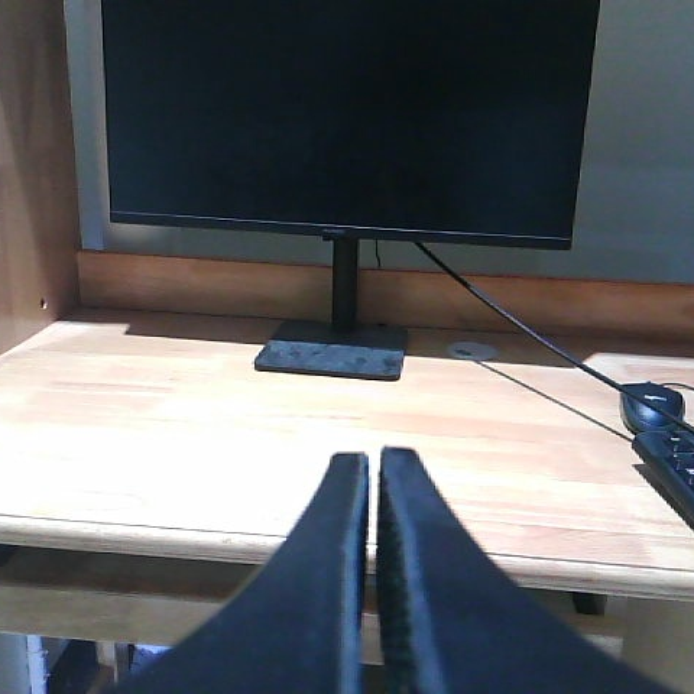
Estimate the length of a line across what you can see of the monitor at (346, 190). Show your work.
Actual size ~ 53.1 cm
Endpoints: (110, 190), (576, 190)
Size in the image = 576 - 110 = 466 px
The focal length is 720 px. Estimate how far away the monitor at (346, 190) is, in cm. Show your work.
Depth = focal length * actual size / size in the image = 720 * 53.1 / 466 = 82.0 cm
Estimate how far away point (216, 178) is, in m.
0.830
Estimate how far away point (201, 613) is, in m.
0.558
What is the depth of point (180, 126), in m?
0.810
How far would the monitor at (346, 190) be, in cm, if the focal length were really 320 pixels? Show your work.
Depth = focal length * actual size / size in the image = 320 * 53.1 / 466 = 36.5 cm
